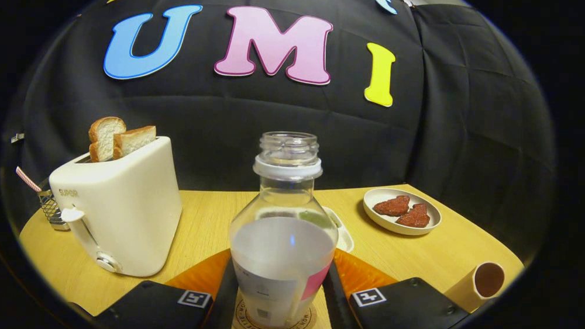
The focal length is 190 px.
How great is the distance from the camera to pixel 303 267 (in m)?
0.077

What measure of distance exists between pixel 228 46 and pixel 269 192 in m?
0.530

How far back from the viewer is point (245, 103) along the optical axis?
1.590 feet

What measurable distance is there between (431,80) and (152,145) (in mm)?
1209

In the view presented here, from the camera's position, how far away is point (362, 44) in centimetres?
56.5

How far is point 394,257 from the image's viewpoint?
25.0 centimetres

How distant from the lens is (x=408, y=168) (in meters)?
0.893

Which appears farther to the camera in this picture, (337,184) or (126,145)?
(337,184)

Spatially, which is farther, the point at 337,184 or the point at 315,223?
the point at 337,184

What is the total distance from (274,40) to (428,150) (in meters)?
0.920

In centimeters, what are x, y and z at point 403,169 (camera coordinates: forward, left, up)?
(87.4, -57.3, -2.4)

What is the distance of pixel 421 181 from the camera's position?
2.869 feet

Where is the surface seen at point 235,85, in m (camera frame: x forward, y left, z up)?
(0.457, 0.150, 0.244)

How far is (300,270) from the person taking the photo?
76 mm

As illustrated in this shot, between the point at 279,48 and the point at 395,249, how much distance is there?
0.634 metres

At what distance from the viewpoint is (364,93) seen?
0.627 metres

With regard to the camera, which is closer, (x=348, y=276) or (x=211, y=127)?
(x=348, y=276)
